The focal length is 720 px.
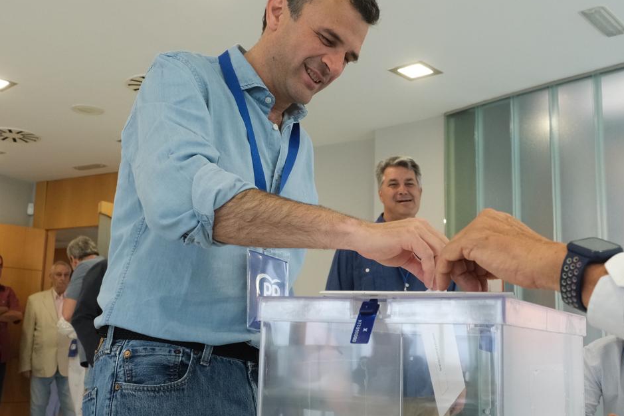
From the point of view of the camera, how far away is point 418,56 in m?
4.59

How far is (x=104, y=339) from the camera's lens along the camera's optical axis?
113 cm

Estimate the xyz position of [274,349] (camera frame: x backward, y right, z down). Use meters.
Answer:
(-0.81, -0.04, 0.16)

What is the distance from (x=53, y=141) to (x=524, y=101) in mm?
4143

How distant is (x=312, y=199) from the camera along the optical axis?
149 cm

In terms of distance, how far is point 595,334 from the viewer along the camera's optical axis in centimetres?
459

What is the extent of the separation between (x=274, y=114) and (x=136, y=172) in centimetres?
38

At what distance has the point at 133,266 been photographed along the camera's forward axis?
3.68ft

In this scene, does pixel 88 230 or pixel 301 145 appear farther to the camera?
pixel 88 230

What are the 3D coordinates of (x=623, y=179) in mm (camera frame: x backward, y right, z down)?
(-4761, 2075, -193)

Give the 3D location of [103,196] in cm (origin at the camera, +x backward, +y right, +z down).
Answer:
(-768, -221, -12)

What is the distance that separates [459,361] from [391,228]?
243 millimetres

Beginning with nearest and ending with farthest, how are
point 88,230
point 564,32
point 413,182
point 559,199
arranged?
point 413,182 → point 564,32 → point 559,199 → point 88,230

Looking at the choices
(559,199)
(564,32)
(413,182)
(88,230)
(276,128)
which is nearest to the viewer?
(276,128)

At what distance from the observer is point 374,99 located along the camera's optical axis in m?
5.38

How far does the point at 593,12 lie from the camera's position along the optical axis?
13.0ft

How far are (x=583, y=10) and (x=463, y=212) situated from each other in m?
2.04

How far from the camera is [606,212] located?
4.82m

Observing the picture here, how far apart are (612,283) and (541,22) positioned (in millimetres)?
3782

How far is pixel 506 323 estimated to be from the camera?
2.20ft

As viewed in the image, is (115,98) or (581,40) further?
(115,98)

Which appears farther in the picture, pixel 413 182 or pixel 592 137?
pixel 592 137

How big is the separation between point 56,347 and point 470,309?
6297 mm
